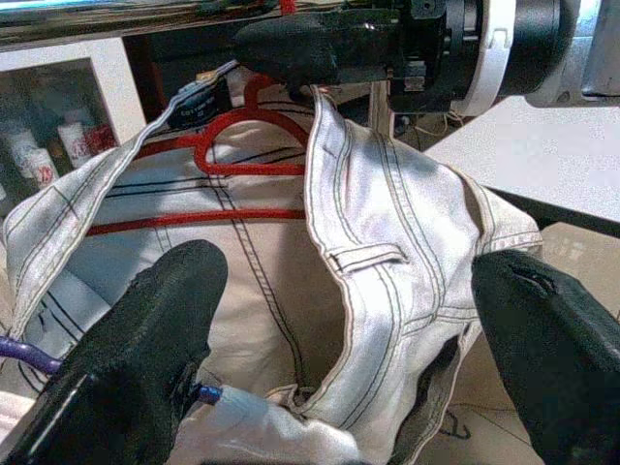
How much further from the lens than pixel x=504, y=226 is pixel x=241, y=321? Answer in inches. 2.5 inches
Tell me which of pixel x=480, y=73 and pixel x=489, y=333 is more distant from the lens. pixel x=480, y=73
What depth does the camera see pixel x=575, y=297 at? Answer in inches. 2.8 inches
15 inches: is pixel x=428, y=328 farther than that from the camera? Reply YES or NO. NO
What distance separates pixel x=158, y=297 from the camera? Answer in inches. 2.9 inches
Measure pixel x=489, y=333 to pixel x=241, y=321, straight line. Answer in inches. 8.8 inches
